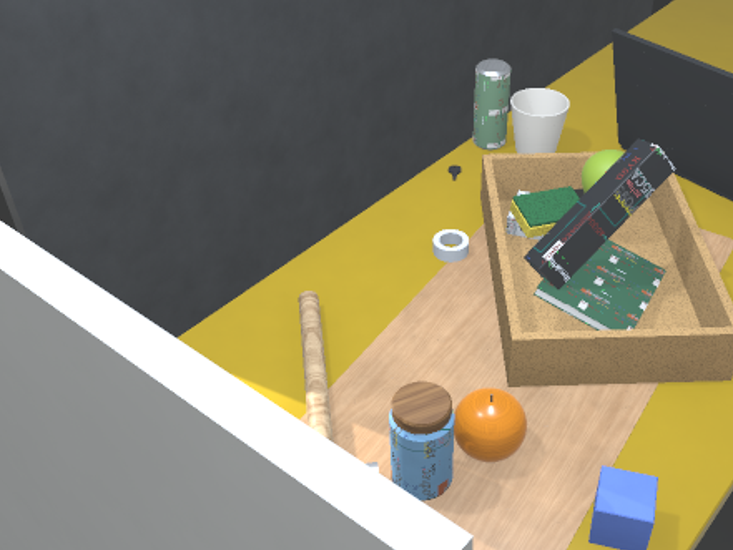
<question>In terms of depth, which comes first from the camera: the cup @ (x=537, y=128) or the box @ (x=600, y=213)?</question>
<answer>box</answer>
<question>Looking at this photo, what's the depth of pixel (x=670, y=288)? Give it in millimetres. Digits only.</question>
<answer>1114</answer>
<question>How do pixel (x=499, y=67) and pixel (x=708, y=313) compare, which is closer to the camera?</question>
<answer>pixel (x=708, y=313)</answer>
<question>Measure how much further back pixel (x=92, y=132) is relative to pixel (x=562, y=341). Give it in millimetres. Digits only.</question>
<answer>148</answer>
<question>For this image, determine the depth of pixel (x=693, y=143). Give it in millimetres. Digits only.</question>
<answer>1243</answer>
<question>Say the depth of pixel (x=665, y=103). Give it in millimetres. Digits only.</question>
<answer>1234</answer>
